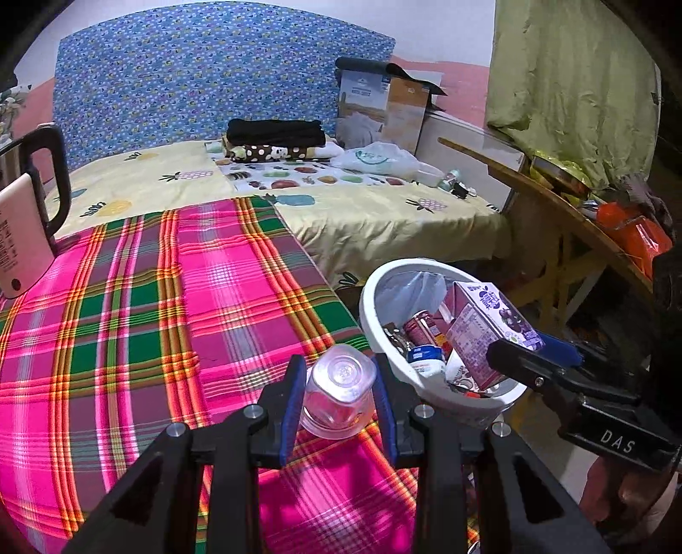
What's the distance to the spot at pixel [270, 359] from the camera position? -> Approx. 0.215m
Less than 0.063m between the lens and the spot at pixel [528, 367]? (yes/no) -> No
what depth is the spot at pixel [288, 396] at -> Approx. 0.088m
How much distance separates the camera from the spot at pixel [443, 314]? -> Approx. 0.170m
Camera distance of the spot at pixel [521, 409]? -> Approx. 0.645m
